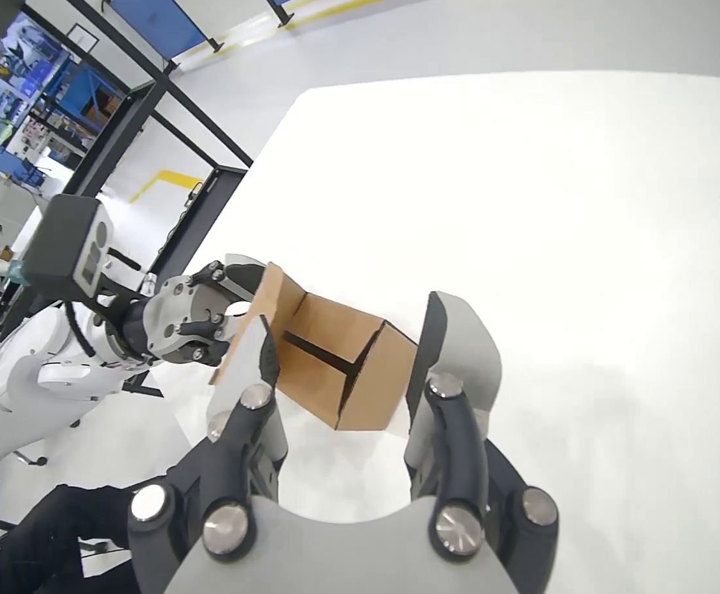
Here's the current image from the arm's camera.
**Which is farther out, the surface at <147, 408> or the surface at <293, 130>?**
The surface at <147, 408>.

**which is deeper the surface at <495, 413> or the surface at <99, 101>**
The surface at <99, 101> is deeper.

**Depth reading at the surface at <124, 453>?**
I'd say 54.9 inches.

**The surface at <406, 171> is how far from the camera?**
About 15.3 inches.

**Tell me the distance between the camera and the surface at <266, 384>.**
Depth: 3.5 inches.

